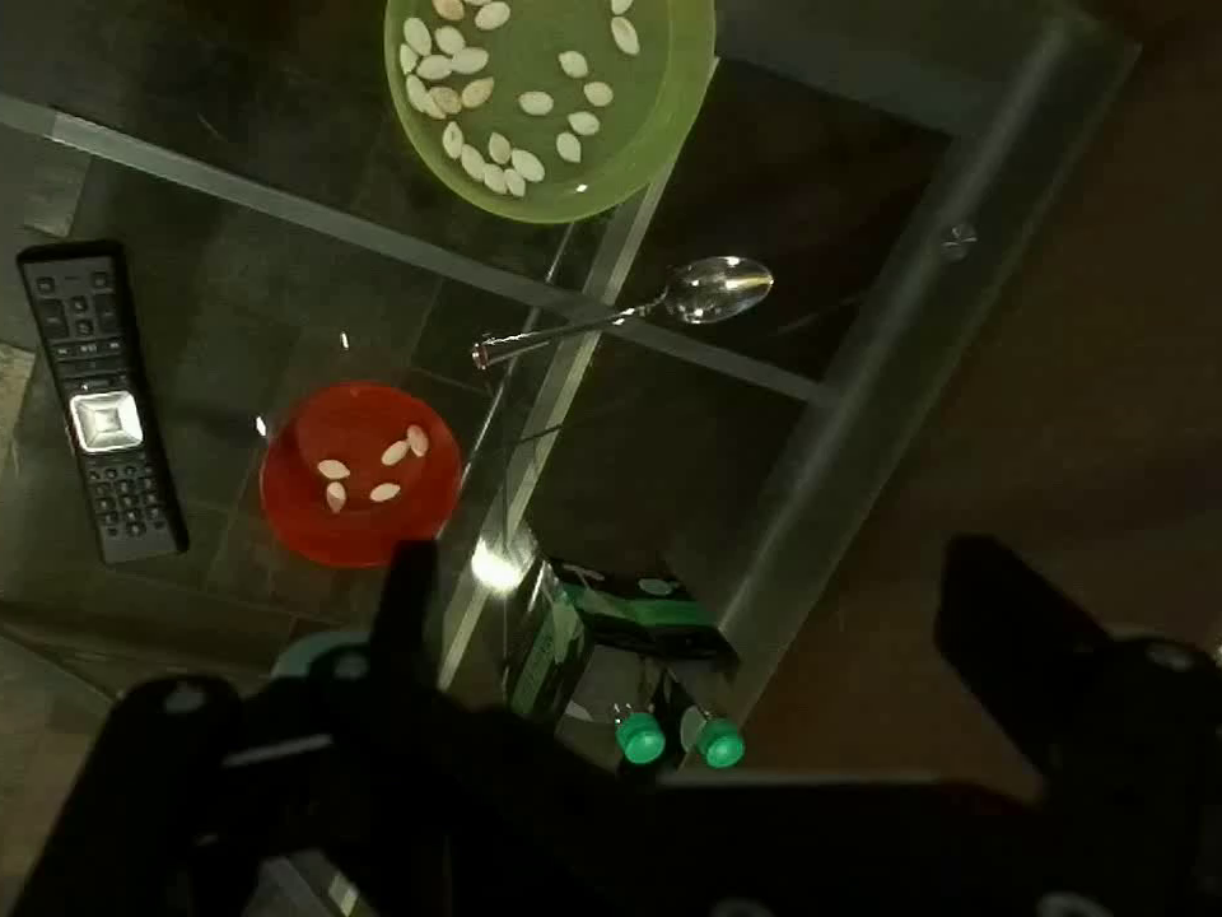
1. Split the photo with one vertical cut so the remote at column 74, row 271 and the spoon at column 719, row 284 land in different parts: is the remote at column 74, row 271 in the left or right part?
Left
2. To crop this photo so the remote at column 74, row 271 is cut out but the spoon at column 719, row 284 stays in, which side should be trimmed: right or left?
Left
